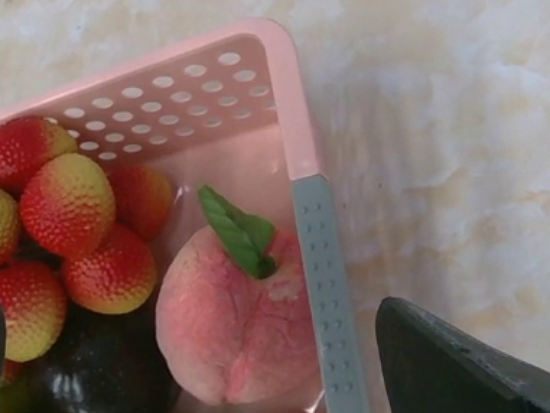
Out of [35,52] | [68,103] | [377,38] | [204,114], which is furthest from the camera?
[35,52]

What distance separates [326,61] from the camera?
308 millimetres

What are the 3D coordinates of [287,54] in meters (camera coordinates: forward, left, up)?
(0.221, -0.004, 0.053)

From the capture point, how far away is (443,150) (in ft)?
0.922

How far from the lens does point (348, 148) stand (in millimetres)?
296

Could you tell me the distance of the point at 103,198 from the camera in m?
0.231

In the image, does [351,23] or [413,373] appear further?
[351,23]

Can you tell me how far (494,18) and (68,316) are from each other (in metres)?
0.226

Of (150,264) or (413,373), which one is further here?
(150,264)

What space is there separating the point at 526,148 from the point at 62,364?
0.212 metres

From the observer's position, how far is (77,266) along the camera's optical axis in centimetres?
24.6

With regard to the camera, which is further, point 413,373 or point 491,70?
point 491,70

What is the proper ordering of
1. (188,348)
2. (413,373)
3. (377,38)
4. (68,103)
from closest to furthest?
(413,373), (188,348), (68,103), (377,38)

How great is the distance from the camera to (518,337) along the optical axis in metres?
0.257

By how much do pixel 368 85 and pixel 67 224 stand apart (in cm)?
15.4

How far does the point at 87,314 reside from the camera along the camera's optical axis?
261mm

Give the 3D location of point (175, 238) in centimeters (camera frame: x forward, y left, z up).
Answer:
(30.7, 5.0, -1.6)

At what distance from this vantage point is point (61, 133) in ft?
0.835

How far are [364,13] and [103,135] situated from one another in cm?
13.7

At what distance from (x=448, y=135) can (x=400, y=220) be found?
42 mm

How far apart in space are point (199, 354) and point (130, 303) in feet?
0.155

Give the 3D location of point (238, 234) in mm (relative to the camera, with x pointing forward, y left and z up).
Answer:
(231, 14, -10)

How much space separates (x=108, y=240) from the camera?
24.9 cm
